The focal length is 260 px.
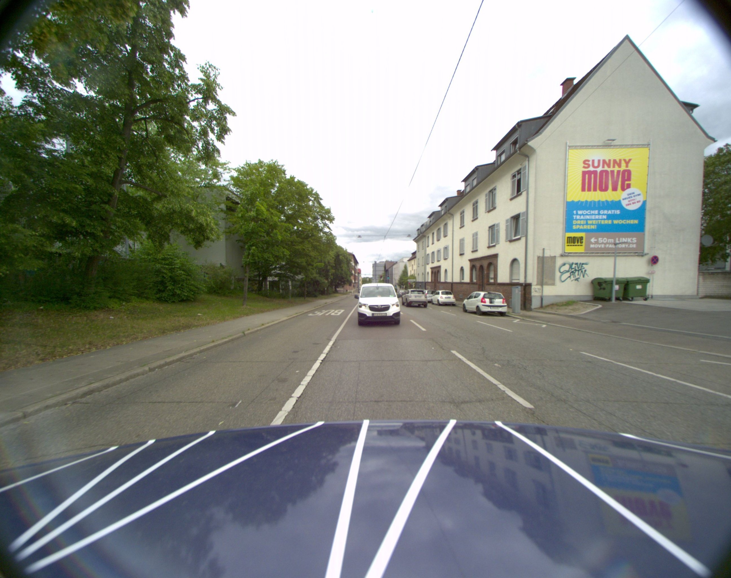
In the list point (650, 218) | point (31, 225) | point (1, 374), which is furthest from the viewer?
point (650, 218)

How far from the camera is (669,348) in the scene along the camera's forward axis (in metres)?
7.65

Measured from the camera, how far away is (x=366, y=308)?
11.3 m

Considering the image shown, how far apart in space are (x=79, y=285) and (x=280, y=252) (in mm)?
9312

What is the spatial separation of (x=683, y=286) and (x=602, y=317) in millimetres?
9099

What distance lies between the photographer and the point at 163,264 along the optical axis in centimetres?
1232

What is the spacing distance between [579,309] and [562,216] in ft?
19.3

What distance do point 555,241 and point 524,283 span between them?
3.11 metres

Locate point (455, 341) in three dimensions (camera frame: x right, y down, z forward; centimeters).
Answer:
(284, 159, 829)

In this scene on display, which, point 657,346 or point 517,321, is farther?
point 517,321

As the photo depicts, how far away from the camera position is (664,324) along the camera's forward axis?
34.3 feet

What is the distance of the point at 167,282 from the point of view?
12283 millimetres

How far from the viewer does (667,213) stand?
52.7 feet

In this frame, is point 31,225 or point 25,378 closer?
point 25,378

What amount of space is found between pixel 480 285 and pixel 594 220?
977 cm

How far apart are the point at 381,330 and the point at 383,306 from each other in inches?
42.8

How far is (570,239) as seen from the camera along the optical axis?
16134mm

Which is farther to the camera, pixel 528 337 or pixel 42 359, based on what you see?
pixel 528 337

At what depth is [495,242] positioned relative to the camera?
2427 centimetres

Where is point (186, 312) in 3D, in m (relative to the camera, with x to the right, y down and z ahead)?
(-8.41, 0.96, 11.97)

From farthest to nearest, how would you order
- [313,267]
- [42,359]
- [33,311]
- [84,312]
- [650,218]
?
[313,267]
[650,218]
[84,312]
[33,311]
[42,359]

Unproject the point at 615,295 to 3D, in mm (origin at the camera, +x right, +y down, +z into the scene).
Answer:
(14637, 188, 15117)

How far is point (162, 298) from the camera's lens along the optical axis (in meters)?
12.2
